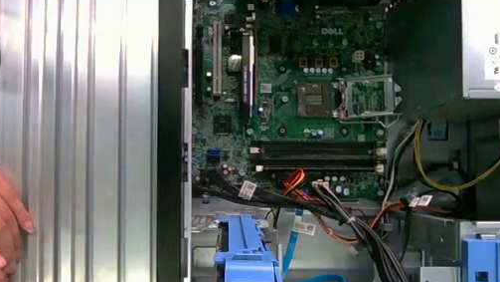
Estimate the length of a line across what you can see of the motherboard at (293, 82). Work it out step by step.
True span ≈ 20.0 cm
Endpoints: (285, 177), (299, 12)
Apparent span = √((299 − 285)² + (177 − 12)²) = 166 px
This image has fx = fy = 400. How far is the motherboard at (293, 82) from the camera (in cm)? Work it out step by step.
Depth = focal length × true span / apparent span = 400 × 20.0 / 166 = 48.2 cm
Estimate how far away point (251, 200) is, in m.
0.404
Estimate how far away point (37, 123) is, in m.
0.485
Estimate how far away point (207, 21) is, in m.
0.473
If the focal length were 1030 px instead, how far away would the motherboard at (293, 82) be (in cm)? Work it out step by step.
Depth = focal length × true span / apparent span = 1030 × 20.0 / 166 = 124.1 cm
